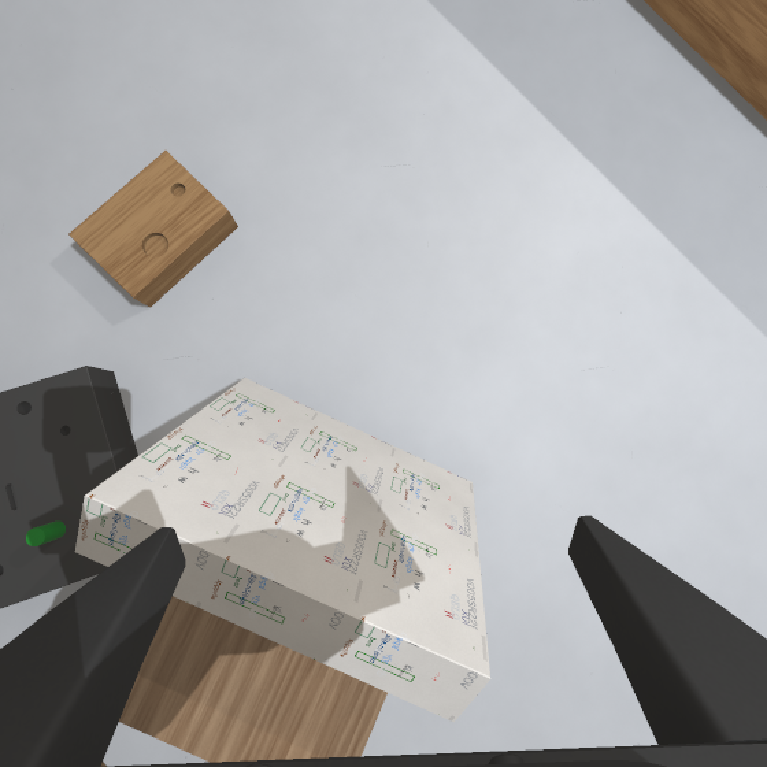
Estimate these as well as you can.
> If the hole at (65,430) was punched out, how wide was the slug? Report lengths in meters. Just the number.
0.006
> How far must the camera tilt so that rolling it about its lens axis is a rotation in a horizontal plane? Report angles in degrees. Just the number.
7
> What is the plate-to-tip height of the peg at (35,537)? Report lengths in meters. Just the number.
0.018
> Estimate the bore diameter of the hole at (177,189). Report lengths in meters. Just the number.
0.010
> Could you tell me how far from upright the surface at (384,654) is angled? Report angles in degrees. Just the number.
61
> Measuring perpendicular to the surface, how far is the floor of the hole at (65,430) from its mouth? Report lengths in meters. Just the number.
0.005
